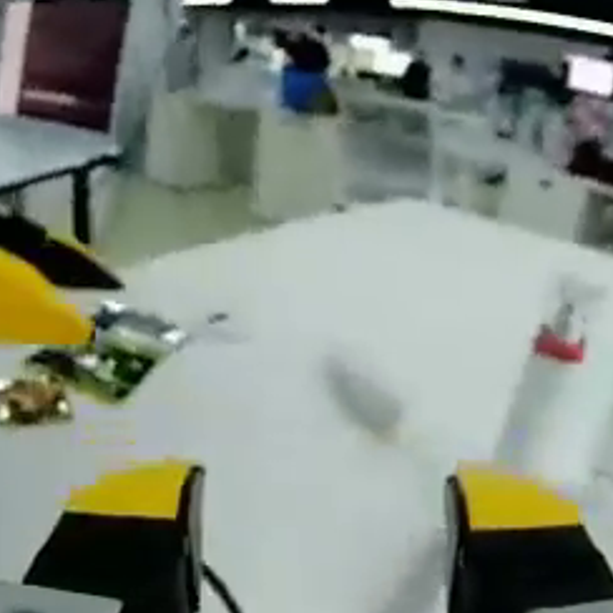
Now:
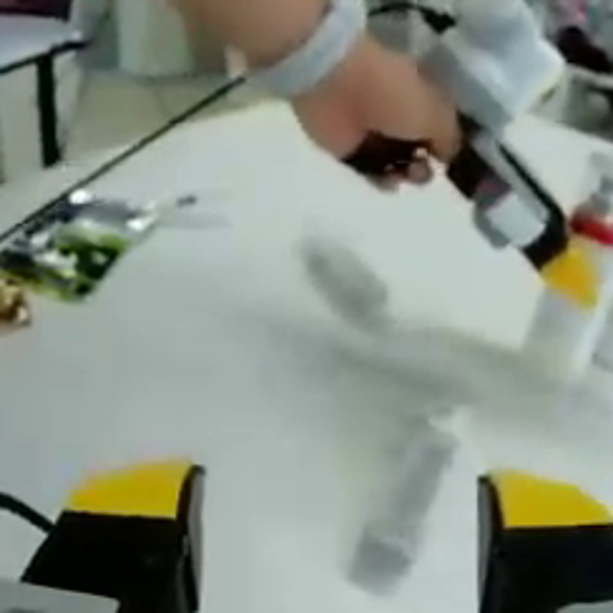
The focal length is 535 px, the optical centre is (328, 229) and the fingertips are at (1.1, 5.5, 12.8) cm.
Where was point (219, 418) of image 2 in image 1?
[246, 515]
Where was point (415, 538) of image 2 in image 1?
out of view
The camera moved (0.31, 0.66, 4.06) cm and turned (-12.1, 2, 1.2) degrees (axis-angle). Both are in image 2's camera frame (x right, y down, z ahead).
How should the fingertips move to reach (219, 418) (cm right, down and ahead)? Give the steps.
In image 1: (246, 515)
Lens distortion: too large to triangulate
Depth by eye ~ 29.8 cm
Right of the camera ~ -6.4 cm
Down from the camera ~ 11.2 cm
From the fingertips = (right, down, depth) - fingertips = (-6.4, 11.2, 29.8) - (1.1, 5.5, 12.8) = (-7.5, 5.7, 17.0) cm
Between the fingers? no
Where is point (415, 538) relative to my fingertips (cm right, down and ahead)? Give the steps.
In image 1: out of view, so can't triangulate
Depth by eye ~ 21.4 cm
Right of the camera ~ 4.0 cm
Down from the camera ~ 14.3 cm
From the fingertips = (right, down, depth) - fingertips = (4.0, 14.3, 21.4) - (1.1, 5.5, 12.8) = (2.9, 8.8, 8.6) cm
Between the fingers? no
